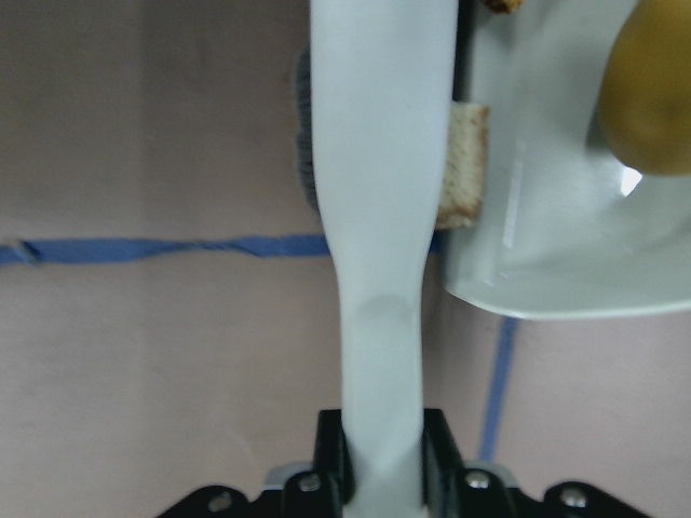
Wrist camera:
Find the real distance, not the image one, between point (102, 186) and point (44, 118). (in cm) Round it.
3 cm
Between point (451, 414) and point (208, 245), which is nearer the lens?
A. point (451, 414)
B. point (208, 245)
B
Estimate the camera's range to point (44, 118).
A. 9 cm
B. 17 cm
B
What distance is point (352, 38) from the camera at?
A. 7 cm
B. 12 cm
B
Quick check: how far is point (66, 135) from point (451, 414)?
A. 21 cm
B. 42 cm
A
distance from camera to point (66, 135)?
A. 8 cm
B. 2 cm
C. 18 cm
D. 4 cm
C
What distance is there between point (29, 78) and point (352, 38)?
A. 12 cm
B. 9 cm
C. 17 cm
A
